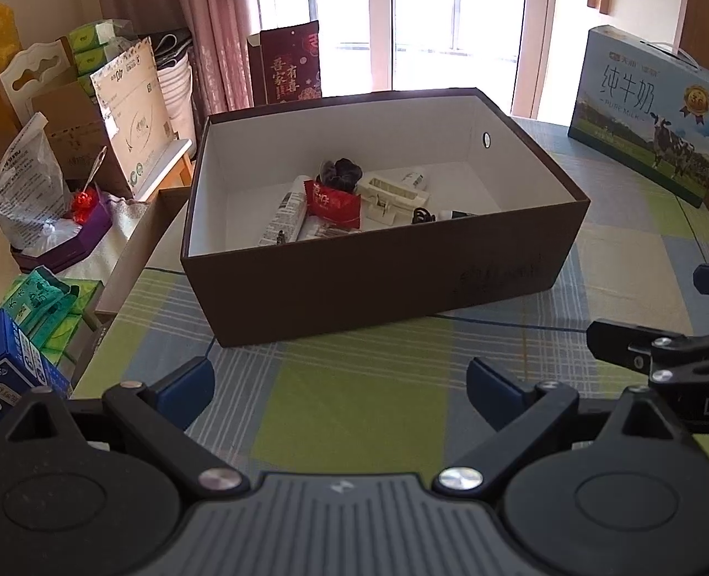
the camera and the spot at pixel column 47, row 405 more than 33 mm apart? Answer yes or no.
Yes
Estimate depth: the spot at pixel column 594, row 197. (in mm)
The depth is 512 mm.
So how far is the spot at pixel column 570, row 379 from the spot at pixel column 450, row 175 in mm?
Close to 320 mm.
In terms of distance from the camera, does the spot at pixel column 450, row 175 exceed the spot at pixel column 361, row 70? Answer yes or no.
No
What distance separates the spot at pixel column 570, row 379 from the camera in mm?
338 mm from the camera.
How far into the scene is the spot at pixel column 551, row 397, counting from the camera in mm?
I'd estimate 88 mm.
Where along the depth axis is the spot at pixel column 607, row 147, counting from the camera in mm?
577 mm from the camera.
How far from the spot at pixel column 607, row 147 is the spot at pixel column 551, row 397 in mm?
They're about 677 mm apart.
